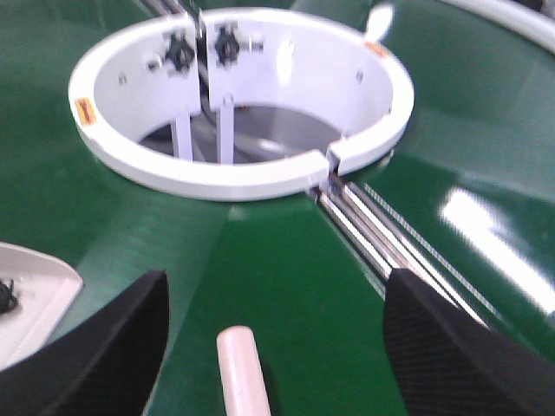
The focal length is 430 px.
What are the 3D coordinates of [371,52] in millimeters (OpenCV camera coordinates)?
(200, -307, 932)

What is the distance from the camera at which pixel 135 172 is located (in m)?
0.633

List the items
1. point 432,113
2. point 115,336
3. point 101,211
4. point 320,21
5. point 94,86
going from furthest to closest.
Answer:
point 320,21 → point 432,113 → point 94,86 → point 101,211 → point 115,336

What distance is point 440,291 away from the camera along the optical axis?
1.838 feet

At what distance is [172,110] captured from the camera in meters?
1.021

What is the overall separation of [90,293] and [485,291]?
49.5cm

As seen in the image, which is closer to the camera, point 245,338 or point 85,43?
point 245,338

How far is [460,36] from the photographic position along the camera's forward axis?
44.04 inches

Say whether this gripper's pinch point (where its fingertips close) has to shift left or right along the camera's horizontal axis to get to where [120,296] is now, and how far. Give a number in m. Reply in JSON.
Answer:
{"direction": "left", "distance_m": 0.035}

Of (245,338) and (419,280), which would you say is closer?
(419,280)

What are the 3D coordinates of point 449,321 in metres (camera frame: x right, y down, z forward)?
(0.035, 0.026, 0.089)

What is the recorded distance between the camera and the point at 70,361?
2.88 inches

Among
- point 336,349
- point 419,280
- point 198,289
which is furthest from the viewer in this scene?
point 198,289

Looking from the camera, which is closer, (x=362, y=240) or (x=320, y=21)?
(x=362, y=240)

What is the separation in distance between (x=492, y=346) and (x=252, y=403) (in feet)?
1.156

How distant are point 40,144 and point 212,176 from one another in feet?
1.003

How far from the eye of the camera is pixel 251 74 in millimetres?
1083

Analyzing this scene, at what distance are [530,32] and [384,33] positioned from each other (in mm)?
395

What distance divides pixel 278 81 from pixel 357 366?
0.773 metres

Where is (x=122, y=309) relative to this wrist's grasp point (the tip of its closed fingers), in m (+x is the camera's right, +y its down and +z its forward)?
(-0.033, -0.005, -0.028)

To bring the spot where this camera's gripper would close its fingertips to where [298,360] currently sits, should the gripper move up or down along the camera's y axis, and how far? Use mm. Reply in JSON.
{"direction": "down", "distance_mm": 153}

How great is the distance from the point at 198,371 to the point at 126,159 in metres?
0.325

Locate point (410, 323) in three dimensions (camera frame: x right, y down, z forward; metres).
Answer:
(0.030, 0.030, 0.100)

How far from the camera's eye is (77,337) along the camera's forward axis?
83mm

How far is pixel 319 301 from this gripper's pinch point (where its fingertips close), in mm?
428

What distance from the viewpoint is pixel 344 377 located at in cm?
46.8

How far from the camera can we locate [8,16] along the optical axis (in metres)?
1.002
